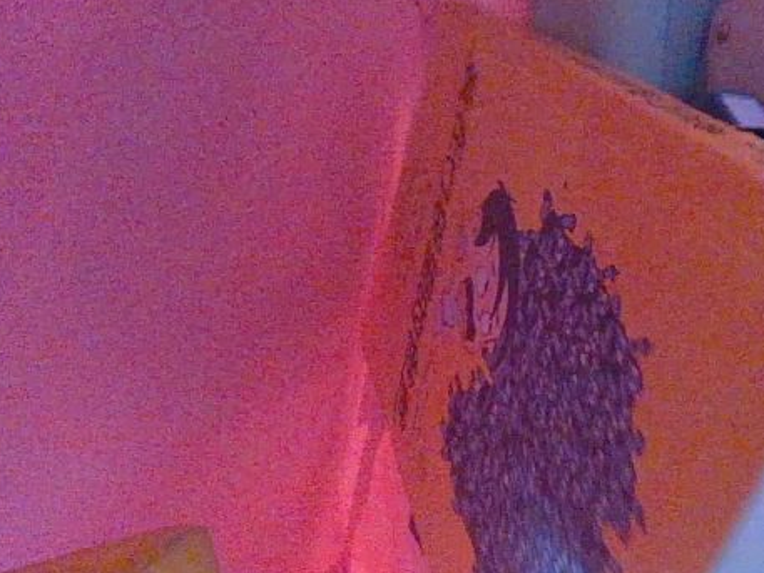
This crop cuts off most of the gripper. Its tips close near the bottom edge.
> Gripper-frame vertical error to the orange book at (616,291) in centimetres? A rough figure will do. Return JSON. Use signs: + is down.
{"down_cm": -3}
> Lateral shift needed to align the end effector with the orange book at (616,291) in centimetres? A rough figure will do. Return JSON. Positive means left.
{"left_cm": -2}
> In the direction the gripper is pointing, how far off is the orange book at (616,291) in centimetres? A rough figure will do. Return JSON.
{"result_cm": 2}
